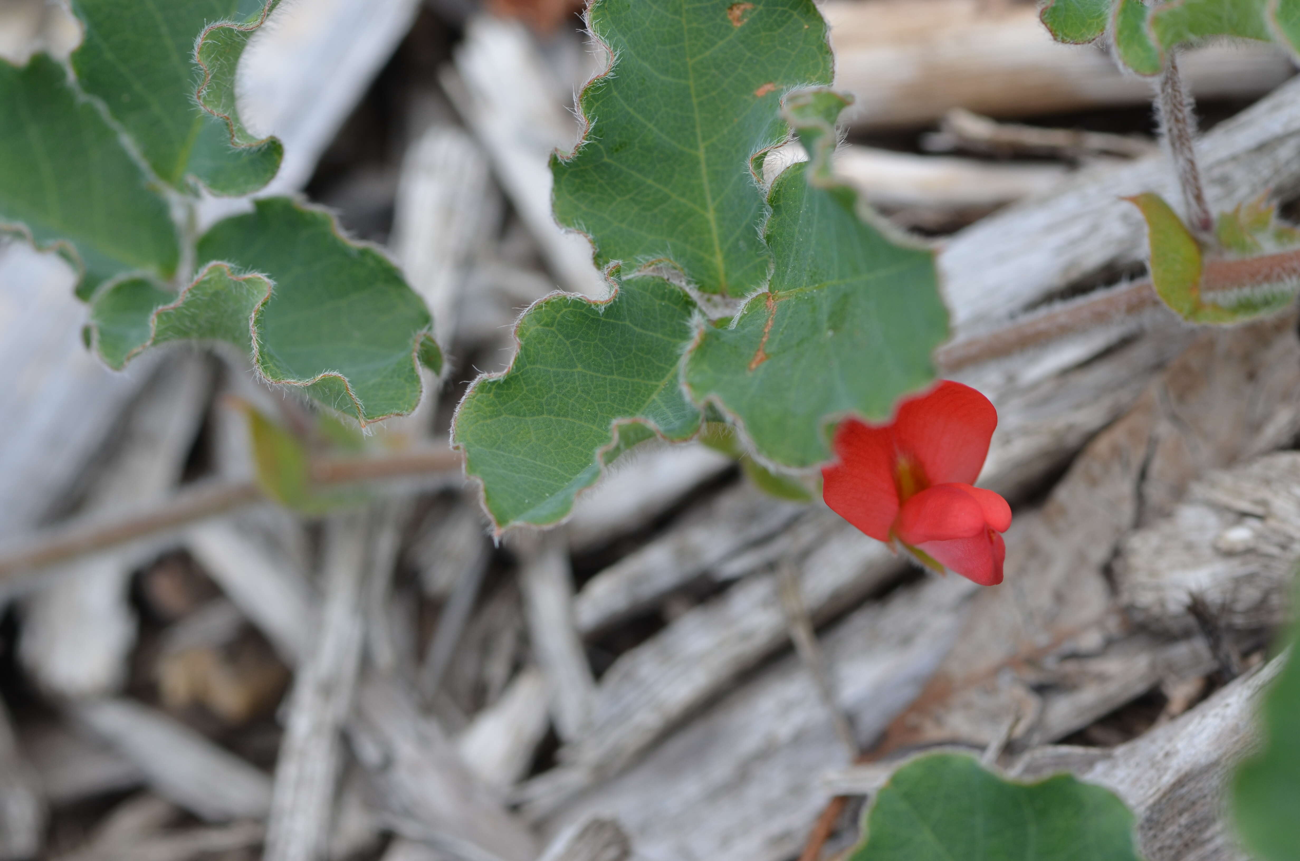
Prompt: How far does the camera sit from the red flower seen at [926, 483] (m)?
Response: The depth is 0.106 m.

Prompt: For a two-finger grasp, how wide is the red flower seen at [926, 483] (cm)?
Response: Maybe 1.3 cm.

